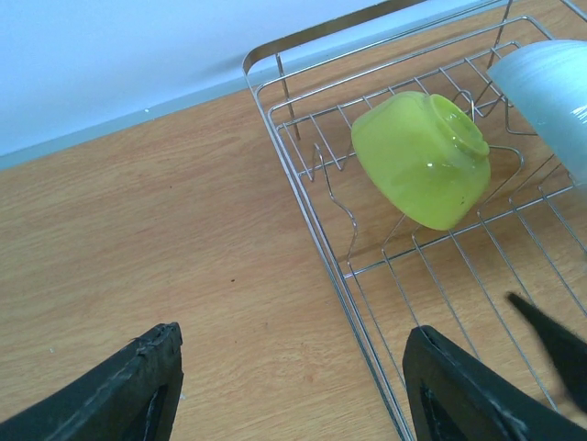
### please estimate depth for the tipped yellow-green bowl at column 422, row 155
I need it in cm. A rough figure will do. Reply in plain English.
The estimated depth of the tipped yellow-green bowl at column 422, row 155 from the camera is 23cm.

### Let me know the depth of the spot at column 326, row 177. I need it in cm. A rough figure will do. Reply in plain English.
In camera coordinates, the spot at column 326, row 177 has a depth of 37cm.

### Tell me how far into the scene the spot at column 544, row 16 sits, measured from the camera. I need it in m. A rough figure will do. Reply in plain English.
The spot at column 544, row 16 sits 0.43m from the camera.

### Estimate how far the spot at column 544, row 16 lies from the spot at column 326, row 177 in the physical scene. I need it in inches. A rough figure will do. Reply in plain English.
Between the spot at column 326, row 177 and the spot at column 544, row 16, the distance is 13in.

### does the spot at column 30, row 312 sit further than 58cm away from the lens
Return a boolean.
False

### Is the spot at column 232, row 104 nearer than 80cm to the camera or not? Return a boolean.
True

